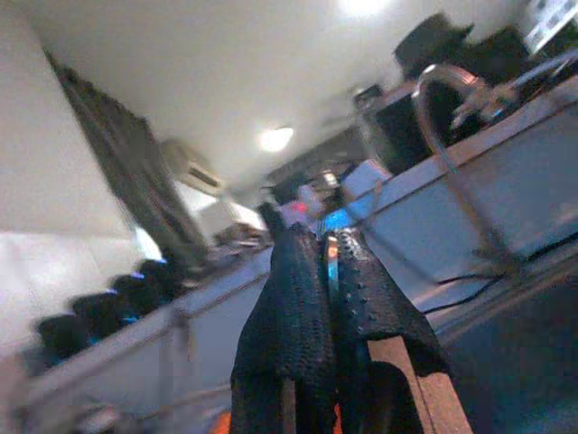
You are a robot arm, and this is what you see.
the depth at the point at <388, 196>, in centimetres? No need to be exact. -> 60 centimetres
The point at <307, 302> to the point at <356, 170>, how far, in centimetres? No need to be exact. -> 55 centimetres
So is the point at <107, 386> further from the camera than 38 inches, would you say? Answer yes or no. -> No
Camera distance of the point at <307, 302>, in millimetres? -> 67 millimetres
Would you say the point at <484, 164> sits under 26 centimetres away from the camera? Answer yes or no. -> No
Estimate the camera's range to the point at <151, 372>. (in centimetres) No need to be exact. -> 63 centimetres
